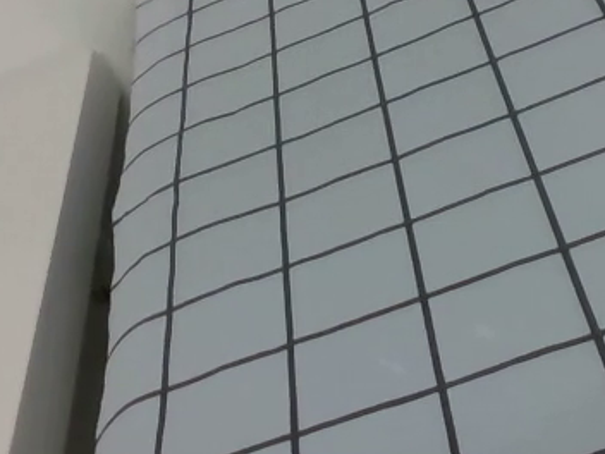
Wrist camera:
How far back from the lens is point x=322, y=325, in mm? The camera is separated from point x=322, y=325 by 367mm.
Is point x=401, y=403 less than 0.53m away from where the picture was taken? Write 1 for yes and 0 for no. 1
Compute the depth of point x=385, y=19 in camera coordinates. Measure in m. Relative to the camera, point x=385, y=19 sits at a depth of 0.518m.
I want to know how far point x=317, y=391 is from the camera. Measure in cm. In this image, the depth of point x=317, y=391 is roughly 34.3cm.
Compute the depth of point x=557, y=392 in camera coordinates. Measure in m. The z-distance from the camera to point x=557, y=392 is 0.302m.
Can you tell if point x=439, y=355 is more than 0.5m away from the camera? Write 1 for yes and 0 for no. 0
